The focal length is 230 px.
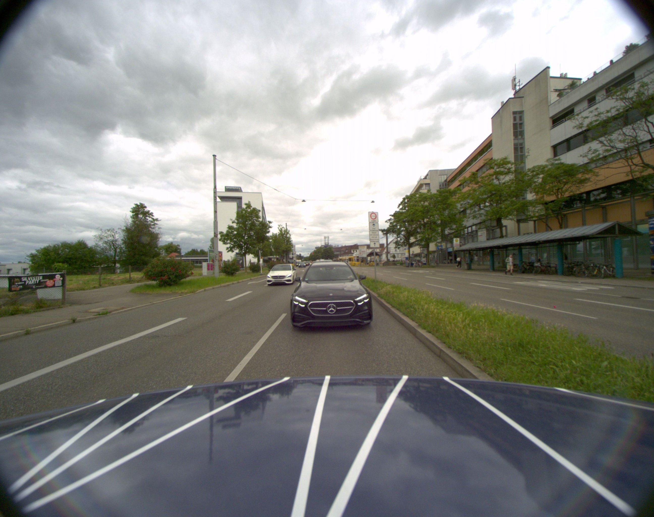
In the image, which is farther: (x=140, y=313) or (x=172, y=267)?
(x=172, y=267)

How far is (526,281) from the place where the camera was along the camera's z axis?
1647 centimetres

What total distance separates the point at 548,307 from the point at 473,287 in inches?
220

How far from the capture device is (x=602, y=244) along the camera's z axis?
74.3ft

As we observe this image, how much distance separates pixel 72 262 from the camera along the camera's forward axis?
36.9 meters

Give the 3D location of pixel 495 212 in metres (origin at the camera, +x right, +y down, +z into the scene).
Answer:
(17.34, -5.02, 23.84)

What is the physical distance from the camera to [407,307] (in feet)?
21.3

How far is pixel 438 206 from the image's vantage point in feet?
113

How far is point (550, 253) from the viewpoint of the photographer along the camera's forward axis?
25581 millimetres

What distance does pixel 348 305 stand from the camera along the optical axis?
5063mm

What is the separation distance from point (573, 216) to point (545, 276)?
44.9 ft

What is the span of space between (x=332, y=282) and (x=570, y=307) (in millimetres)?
8347

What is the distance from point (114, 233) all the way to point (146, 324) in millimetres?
50627

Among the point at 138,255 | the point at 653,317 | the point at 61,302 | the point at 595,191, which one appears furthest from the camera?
the point at 138,255

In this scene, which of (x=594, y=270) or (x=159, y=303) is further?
(x=594, y=270)

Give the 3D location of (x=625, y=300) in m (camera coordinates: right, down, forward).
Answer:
(12.11, 1.61, 9.35)

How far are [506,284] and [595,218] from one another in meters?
18.4

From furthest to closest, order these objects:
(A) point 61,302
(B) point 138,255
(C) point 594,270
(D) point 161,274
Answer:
(B) point 138,255
(C) point 594,270
(D) point 161,274
(A) point 61,302

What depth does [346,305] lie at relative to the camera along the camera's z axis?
5.01 meters

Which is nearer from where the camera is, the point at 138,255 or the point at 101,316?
the point at 101,316

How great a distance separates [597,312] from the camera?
23.8 feet

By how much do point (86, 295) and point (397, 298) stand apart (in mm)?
15712

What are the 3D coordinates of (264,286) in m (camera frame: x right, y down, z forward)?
(-4.35, 1.77, 15.72)
